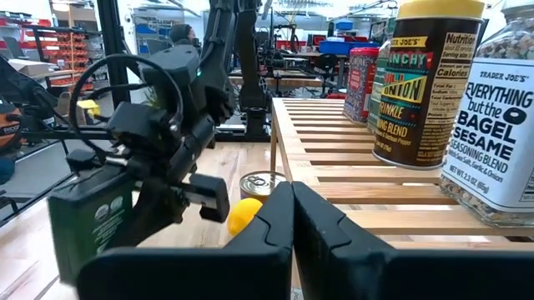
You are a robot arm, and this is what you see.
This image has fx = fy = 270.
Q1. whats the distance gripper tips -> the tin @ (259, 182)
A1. Roughly 33.3 cm

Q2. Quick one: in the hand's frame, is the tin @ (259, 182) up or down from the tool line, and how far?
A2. Down 14.9 cm

